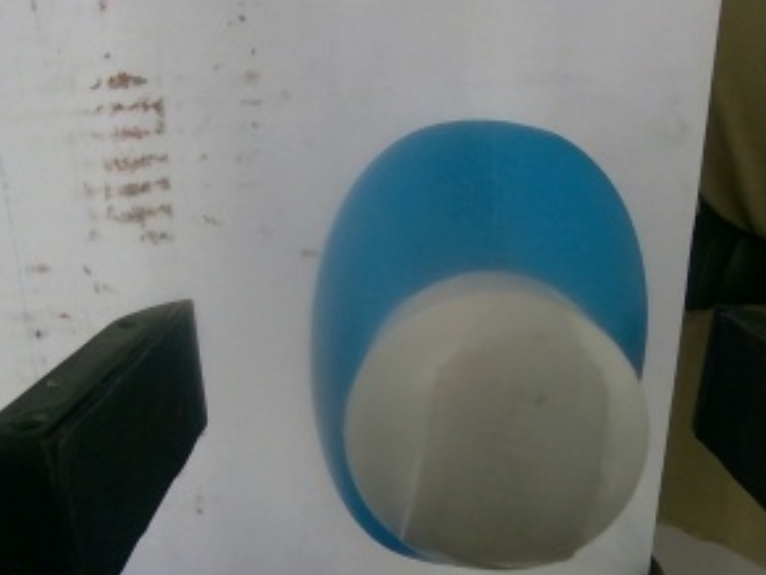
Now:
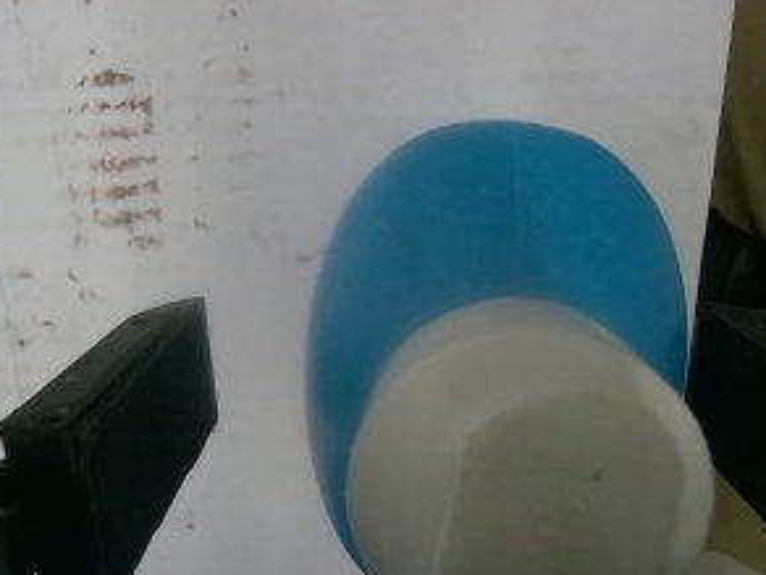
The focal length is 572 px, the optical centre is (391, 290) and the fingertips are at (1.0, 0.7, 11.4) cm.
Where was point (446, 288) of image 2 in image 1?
[429, 270]
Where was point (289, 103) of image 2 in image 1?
[294, 104]
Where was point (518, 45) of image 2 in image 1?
[512, 48]
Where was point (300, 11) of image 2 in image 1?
[304, 16]
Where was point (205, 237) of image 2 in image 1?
[214, 232]
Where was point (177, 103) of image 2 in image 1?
[187, 104]
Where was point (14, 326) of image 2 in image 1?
[31, 318]
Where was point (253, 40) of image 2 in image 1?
[260, 44]
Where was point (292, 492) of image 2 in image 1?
[296, 477]
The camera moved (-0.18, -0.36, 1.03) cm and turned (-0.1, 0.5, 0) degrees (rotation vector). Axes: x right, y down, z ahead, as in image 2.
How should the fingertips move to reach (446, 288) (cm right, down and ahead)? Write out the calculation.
In image 1: (429, 270)
Lens distortion: small
Corrected for the turn = (429, 270) rotated by (0.1, -0.5, 0) degrees = (424, 269)
Disparity in x = 424 − 446 = -22 px
Pixels from centre = 424 − 391 = 33 px
Depth = (focal length × move right − pixels from centre × move ahead) / disparity = (572 × (-0.18) − 33 × 1.03) / (-22) = (-102.96 − 33.99) / (-22) = -136.95 / (-22) = 6.2 cm
Right of the camera = (x − centre x) × depth / focal length = (446 − 391) × 6.2 / 572 = 0.6 cm
Down from the camera = (y − centre y) × depth / focal length = (288 − 290) × 6.2 / 572 = 0.0 cm
Offset = (right, down, depth) − fingertips = (0.6, 0.0, 6.2) − (1.0, 0.7, 11.4) = (-0.4, -0.7, -5.2) cm
Would the fingertips close on that exact spot? no
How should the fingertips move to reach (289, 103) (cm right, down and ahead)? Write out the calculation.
In image 1: (294, 104)
Lens distortion: small
Corrected for the turn = (294, 104) rotated by (0.1, -0.5, 0) degrees = (289, 103)
Disparity in x = 289 − 289 = 0 px, too small to triangulate
Depth ≈ 22.7 cm
Right of the camera = (x − centre x) × depth / focal length = (289 − 391) × 22.7 / 572 = -4.0 cm
Down from the camera = (y − centre y) × depth / focal length = (103 − 290) × 22.7 / 572 = -7.4 cm
Offset = (right, down, depth) − fingertips = (-4.0, -7.4, 22.7) − (1.0, 0.7, 11.4) = (-5.0, -8.1, 11.3) cm
Would the fingertips close on that exact spot? no
